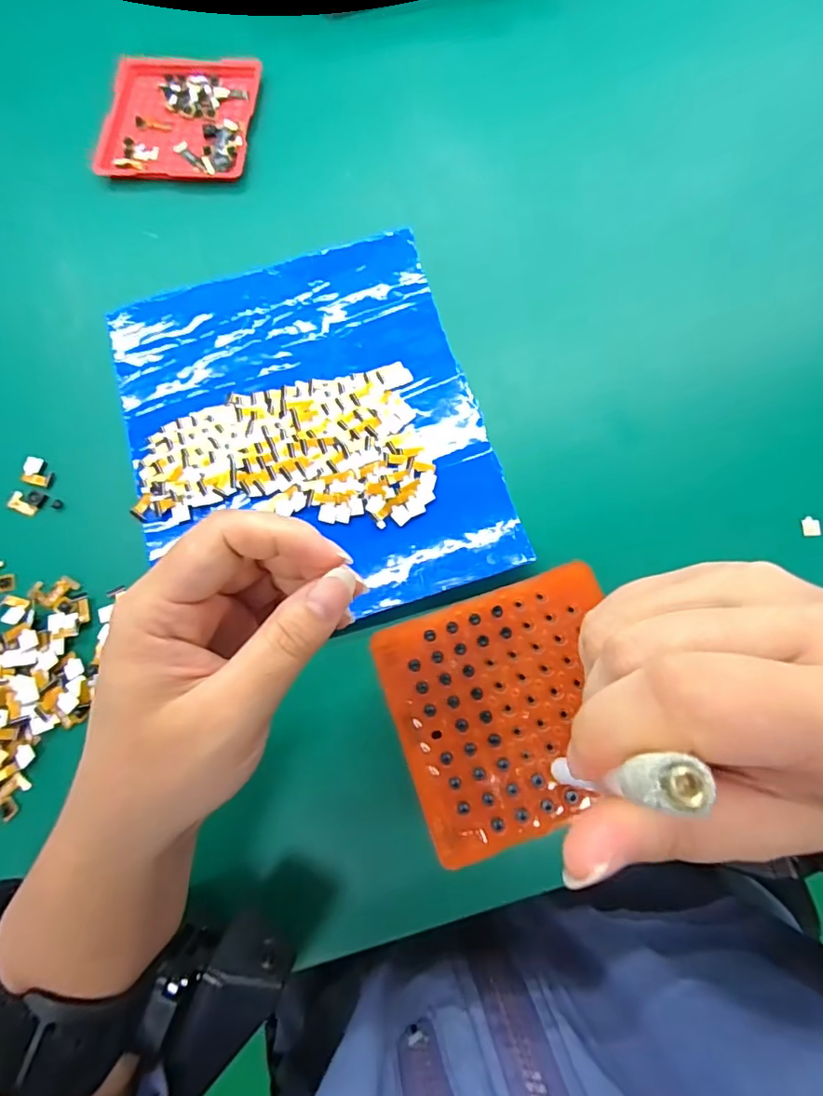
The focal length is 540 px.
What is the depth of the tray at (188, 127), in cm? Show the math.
Edges: (104, 120), (252, 119)
Real size ~ 10.1 cm
Size in the image = sqrt((252 - 104)**2 + (120 - 119)**2) = 148 px
Depth = focal length * real size / size in the image = 540 * 10.1 / 148 = 36.9 cm
